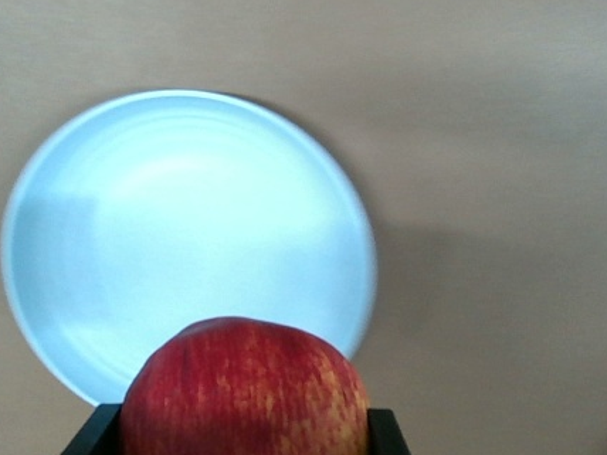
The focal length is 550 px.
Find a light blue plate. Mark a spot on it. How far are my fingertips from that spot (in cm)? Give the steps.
Where the fingertips would meet: pixel (245, 450), depth ≈ 16.4 cm
Light blue plate: pixel (176, 209), depth ≈ 30.8 cm
Ahead = object depth − fingertip depth = 30.8 − 16.4 = 14.4 cm
Right of the fingertips ≈ -4.7 cm
Down from the fingertips ≈ -8.1 cm
Distance = √(ahead² + right² + down²) = √(14.4² + (-4.7)² + (-8.1)²) = 17.2 cm
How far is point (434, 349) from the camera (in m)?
0.339
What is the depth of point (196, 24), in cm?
28.4
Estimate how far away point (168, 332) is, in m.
0.330
